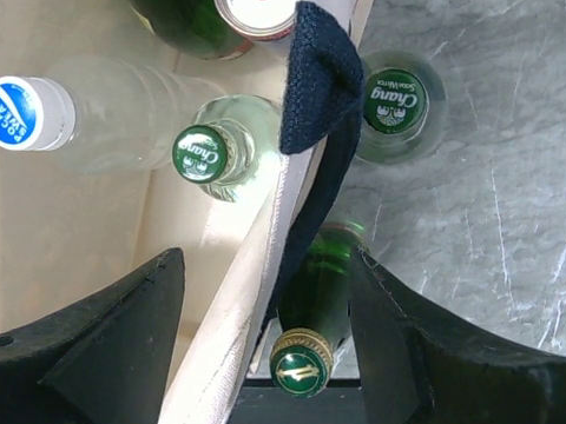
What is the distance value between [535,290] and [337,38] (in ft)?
1.068

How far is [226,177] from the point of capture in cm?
22.2

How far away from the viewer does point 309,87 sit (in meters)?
0.106

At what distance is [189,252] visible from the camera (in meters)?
0.405

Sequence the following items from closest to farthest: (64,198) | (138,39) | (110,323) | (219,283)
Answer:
(110,323) → (64,198) → (138,39) → (219,283)

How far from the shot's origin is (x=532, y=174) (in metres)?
0.343

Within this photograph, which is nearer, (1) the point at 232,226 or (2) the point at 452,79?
(2) the point at 452,79

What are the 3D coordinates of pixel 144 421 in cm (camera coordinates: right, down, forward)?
(-3.3, 4.9, 10.9)

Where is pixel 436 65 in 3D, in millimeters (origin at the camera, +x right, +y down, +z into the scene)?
(115, -109, 343)

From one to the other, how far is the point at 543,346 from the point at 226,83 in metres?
0.327

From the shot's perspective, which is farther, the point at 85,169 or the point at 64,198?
the point at 64,198

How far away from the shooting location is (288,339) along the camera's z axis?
0.683 ft

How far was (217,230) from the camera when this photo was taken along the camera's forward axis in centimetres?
39.7

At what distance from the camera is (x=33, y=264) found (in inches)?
11.35

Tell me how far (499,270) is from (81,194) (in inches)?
12.40

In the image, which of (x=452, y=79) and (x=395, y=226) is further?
(x=395, y=226)

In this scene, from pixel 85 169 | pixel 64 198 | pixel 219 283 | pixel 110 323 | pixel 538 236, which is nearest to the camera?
pixel 110 323

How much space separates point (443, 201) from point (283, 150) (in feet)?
0.914

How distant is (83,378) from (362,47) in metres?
0.329

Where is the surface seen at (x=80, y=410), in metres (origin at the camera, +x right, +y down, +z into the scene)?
(-0.033, 0.032, 0.075)

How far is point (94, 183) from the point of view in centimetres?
32.8

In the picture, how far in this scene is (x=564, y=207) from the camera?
0.343m

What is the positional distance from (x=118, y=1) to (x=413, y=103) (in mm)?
198
